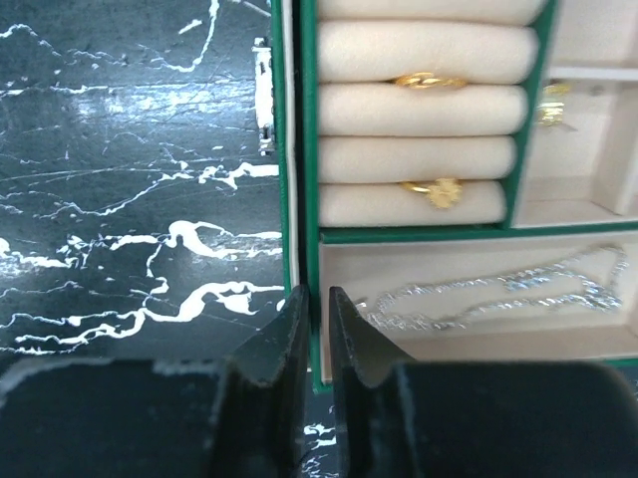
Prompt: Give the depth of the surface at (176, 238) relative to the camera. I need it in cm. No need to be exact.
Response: about 21 cm

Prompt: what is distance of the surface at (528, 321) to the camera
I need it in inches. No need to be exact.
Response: about 7 in

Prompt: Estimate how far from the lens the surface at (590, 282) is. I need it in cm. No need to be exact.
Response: about 18 cm

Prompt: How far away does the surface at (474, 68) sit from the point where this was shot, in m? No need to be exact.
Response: about 0.12 m

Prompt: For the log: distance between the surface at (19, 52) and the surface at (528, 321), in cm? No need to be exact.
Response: about 26 cm

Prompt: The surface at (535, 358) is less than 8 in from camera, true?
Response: yes

